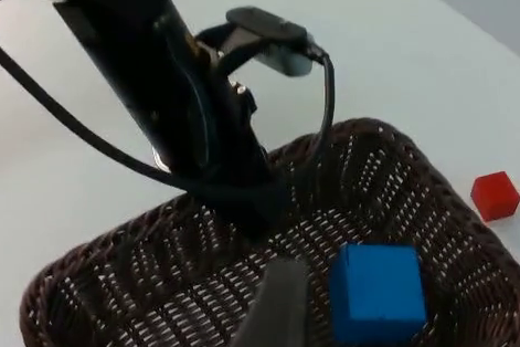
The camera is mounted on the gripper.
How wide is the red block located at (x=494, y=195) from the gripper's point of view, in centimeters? Around 3.5 centimeters across.
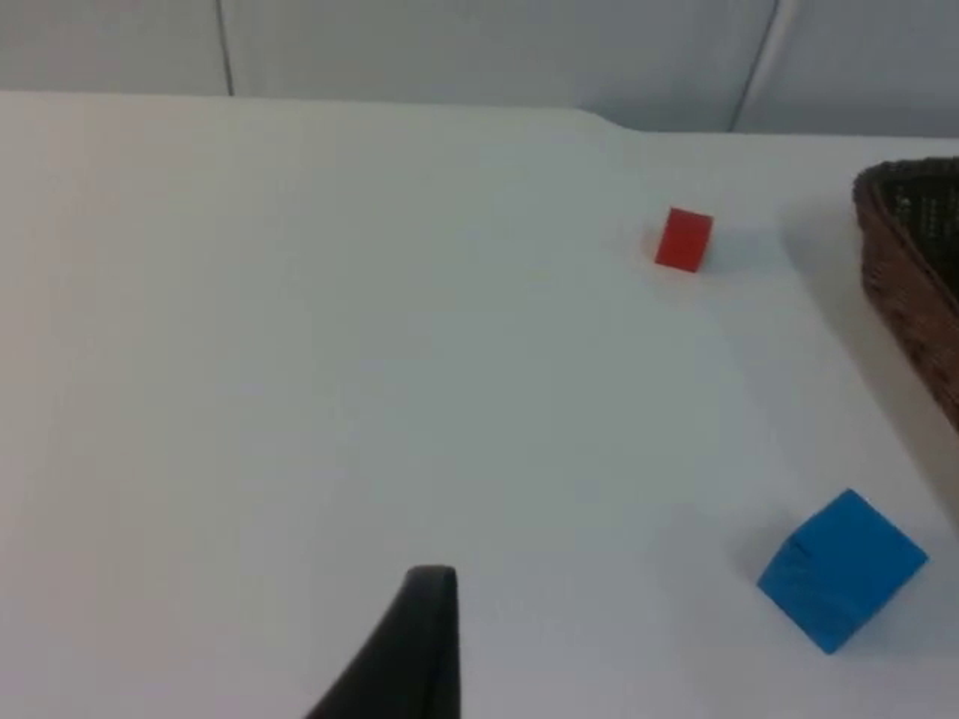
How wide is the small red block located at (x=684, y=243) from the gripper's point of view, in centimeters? Around 2.8 centimeters across.
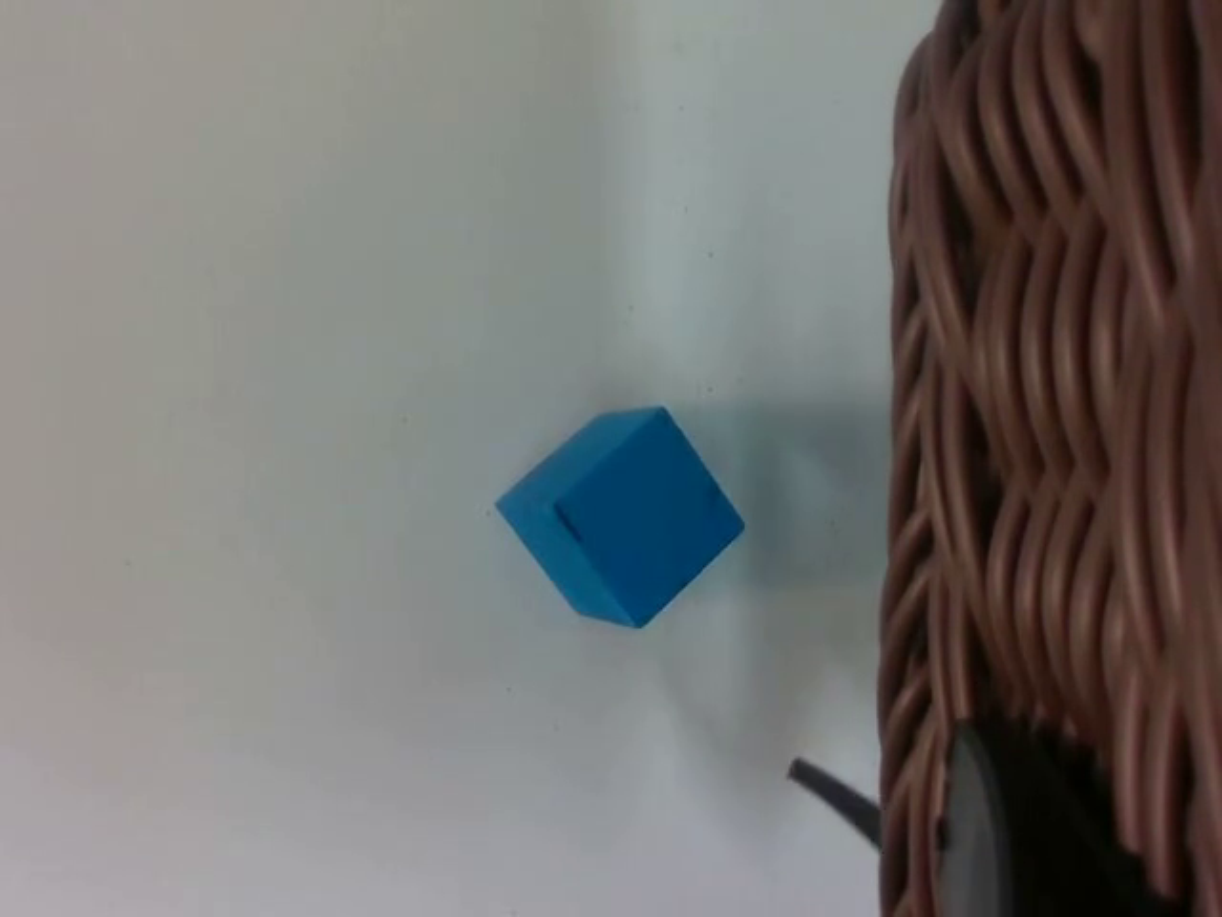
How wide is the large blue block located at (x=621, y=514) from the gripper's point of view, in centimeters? Around 6.3 centimeters across.
